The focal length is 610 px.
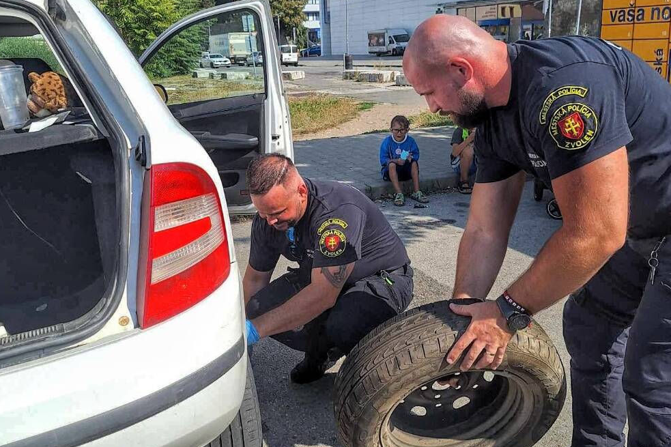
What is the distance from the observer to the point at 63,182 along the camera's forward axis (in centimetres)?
244

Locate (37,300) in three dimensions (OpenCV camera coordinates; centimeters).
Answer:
(-106, 27, 215)

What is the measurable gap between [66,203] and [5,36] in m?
1.90

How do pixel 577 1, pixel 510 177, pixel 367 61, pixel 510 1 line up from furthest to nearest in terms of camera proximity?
pixel 367 61
pixel 510 1
pixel 577 1
pixel 510 177

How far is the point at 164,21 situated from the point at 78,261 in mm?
17131

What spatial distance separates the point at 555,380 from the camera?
1993mm

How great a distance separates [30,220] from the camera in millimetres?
2470

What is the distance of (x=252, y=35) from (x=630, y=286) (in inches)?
137

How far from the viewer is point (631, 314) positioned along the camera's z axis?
2.02m

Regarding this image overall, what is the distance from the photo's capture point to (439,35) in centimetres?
163

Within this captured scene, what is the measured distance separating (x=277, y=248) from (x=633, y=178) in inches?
62.5

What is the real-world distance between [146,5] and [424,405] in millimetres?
17486

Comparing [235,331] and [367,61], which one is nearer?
[235,331]

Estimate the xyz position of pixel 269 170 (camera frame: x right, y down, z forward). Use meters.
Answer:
(-0.26, -0.21, 2.39)

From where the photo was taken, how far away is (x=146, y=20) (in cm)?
1766

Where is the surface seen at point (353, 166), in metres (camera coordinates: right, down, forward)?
(0.22, -0.70, 7.55)

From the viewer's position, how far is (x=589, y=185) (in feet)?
4.94

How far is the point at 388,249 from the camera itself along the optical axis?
9.04 feet

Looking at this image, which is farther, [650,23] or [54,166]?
[650,23]

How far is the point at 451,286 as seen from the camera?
13.1 feet

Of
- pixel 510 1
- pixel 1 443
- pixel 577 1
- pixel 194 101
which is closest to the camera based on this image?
pixel 1 443

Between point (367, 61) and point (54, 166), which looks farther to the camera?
point (367, 61)

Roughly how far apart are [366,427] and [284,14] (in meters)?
53.8
